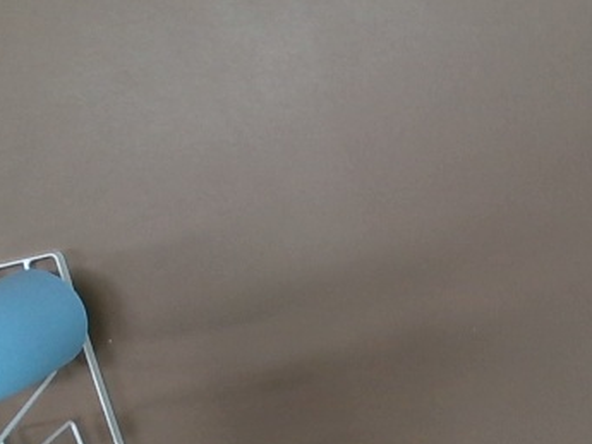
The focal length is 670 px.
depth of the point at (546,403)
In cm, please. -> Roughly 54.8 centimetres
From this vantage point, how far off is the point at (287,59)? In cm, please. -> Roughly 51.7 centimetres
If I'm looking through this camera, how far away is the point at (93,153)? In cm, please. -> Roughly 52.6 centimetres
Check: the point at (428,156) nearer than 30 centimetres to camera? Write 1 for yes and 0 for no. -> 0
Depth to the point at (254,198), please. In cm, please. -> Roughly 52.9 centimetres
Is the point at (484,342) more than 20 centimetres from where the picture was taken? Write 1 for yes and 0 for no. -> 1
